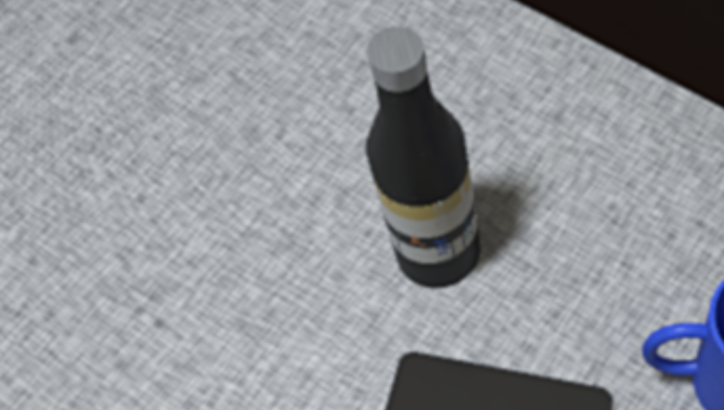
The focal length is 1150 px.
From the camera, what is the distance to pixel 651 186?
80.7 centimetres

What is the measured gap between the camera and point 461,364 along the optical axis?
754 mm

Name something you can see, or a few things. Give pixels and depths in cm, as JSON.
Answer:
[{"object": "bottle", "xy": [419, 167], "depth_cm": 66.5}]

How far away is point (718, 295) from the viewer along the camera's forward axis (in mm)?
652

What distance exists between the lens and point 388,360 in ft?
2.535

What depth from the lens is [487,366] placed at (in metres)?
0.750

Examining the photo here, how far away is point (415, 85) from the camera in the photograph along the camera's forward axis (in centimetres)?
61.6
